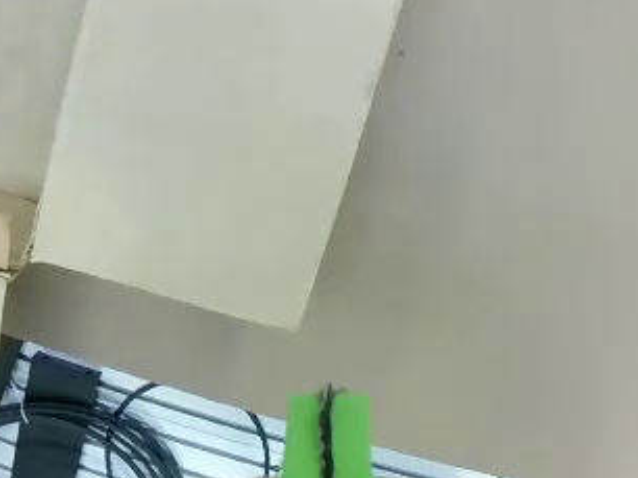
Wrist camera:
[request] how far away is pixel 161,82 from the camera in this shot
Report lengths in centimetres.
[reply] The camera is 30.9 centimetres from pixel 161,82.
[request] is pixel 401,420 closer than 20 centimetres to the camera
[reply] No
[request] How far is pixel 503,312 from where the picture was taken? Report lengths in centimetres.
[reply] Approximately 44.1 centimetres.
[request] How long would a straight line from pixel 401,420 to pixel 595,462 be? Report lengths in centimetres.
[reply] 14.3 centimetres or so.
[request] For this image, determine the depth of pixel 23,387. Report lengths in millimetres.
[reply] Maybe 594 millimetres.
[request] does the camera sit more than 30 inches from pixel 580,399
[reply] No
